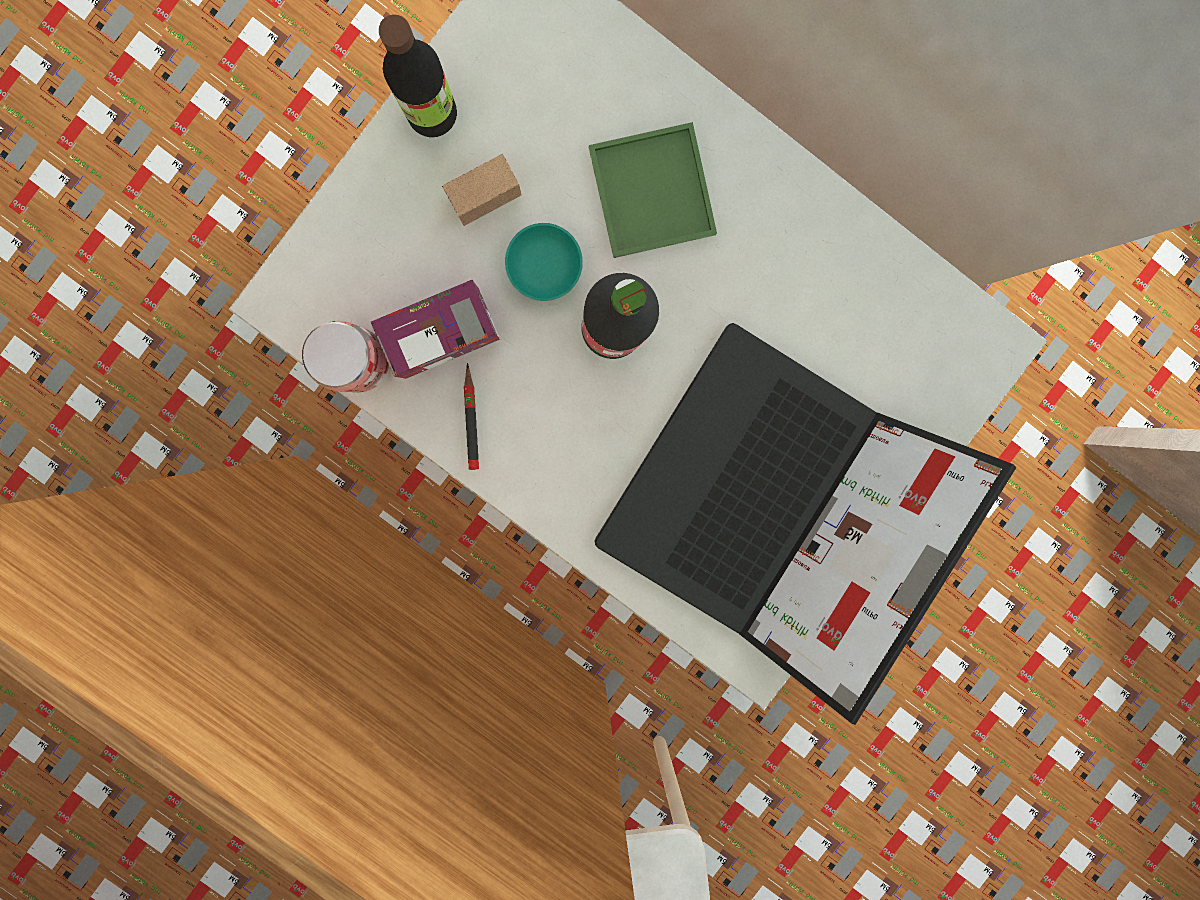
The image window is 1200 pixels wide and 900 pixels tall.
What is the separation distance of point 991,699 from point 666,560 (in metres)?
1.29

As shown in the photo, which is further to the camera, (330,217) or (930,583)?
(330,217)

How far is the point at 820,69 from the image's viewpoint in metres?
1.26

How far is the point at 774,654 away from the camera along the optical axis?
1.06 m

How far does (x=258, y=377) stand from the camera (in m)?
1.94

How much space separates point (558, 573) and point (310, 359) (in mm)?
1092

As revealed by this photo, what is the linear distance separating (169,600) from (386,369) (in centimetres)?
35.0

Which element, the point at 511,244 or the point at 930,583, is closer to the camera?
the point at 930,583

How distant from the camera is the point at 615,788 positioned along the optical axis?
4.700ft

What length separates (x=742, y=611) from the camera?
110.7 centimetres

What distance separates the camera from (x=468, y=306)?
1.01 metres

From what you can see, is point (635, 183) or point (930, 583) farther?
point (635, 183)

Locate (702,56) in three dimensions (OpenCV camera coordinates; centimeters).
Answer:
(16.7, -63.9, 147.3)

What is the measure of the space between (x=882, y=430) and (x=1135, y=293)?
128.7 centimetres

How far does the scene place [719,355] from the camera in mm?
1092

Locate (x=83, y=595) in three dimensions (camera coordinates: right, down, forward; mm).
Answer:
(-505, 142, 886)

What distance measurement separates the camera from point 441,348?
1.02 metres
